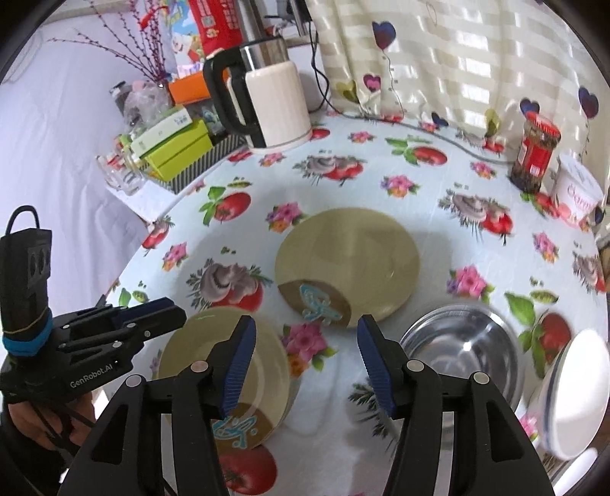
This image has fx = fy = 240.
Depth to the spot at pixel (x=376, y=378), please. (in m) ~0.084 meters
Measure the straight-line distance from the spot at pixel (x=421, y=266) to the spot at pixel (x=349, y=356). (in m) ~0.121 meters
Quick one: the spot at pixel (x=193, y=74) nearer the lens than the spot at pixel (x=349, y=356)? No
Which sits in front relative to the camera, the spot at pixel (x=421, y=266) or the spot at pixel (x=124, y=310)? The spot at pixel (x=124, y=310)
I'd like to know which is nearer the camera: the spot at pixel (x=495, y=192) or the spot at pixel (x=146, y=123). The spot at pixel (x=495, y=192)
Give me the direct distance from the spot at pixel (x=495, y=192) to the spot at pixel (x=124, y=310). (in m) ~0.487 meters
Based on this photo, what's the distance between the spot at pixel (x=376, y=378) and the spot at pixel (x=146, y=123) (m)? ~0.936 meters
